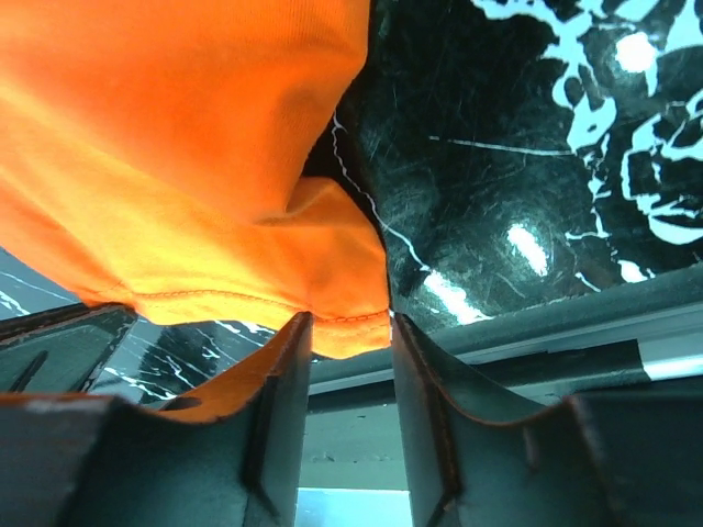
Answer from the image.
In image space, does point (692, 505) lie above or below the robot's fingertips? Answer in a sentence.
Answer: Point (692, 505) appears below the robot's fingertips in the photo.
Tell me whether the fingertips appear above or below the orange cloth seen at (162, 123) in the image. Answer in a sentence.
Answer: The fingertips appear below the orange cloth seen at (162, 123) in the image.
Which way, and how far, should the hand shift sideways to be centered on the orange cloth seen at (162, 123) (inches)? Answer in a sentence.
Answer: I need to move sideways to line up with the orange cloth, and the move is 1.8 in left.
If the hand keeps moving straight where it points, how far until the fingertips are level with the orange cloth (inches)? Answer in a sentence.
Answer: To be level with the orange cloth, the gripper must still advance 0.5 in.
